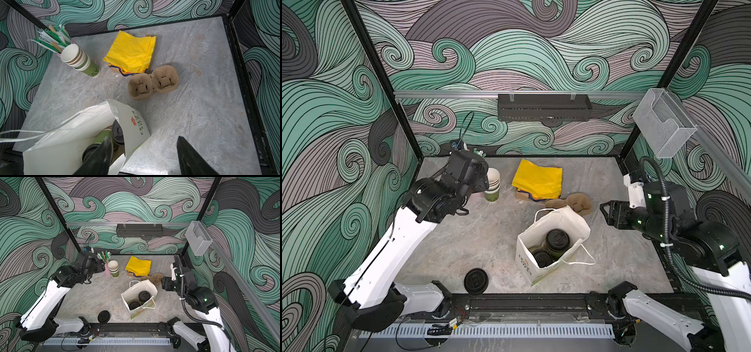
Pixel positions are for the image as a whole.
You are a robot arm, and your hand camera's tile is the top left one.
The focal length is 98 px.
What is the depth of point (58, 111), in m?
0.541
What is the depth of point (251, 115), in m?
0.371
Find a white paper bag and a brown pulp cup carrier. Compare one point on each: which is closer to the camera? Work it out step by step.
White paper bag: at (133, 120), depth ≈ 29.2 cm
Brown pulp cup carrier: at (153, 82), depth ≈ 42.1 cm
Compare the depths: 29.2 < 42.1
Answer: white paper bag
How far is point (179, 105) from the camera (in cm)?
43.0
